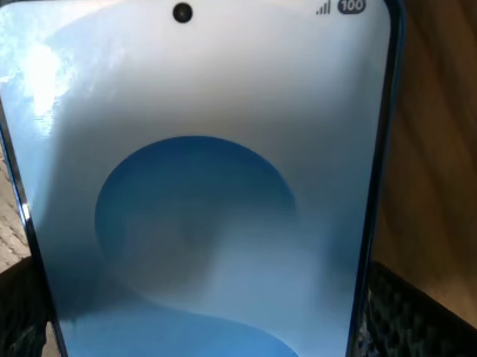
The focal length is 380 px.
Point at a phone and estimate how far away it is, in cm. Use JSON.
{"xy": [192, 94], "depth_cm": 7.0}
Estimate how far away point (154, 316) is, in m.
0.089
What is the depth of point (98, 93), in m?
0.071
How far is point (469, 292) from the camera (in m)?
0.099
